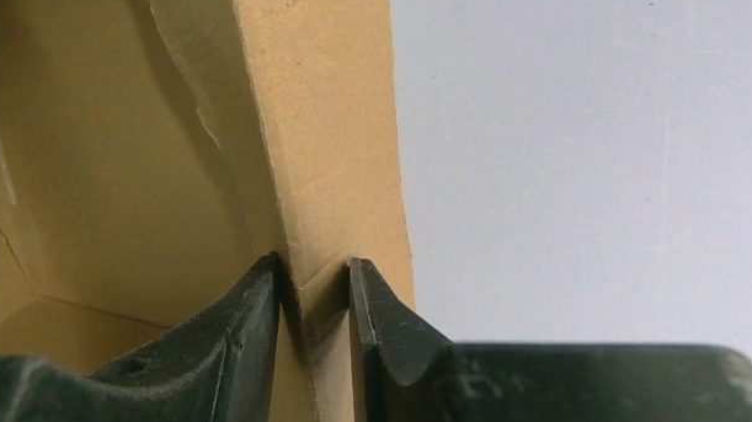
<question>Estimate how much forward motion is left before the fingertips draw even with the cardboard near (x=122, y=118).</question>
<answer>108mm from the fingertips.</answer>
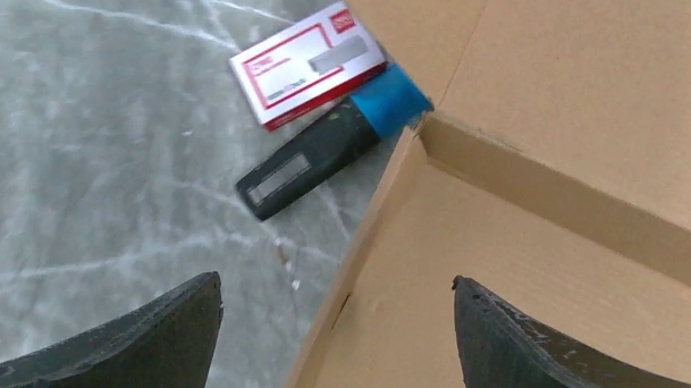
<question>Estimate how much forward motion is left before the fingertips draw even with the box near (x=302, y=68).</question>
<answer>129mm from the fingertips.</answer>
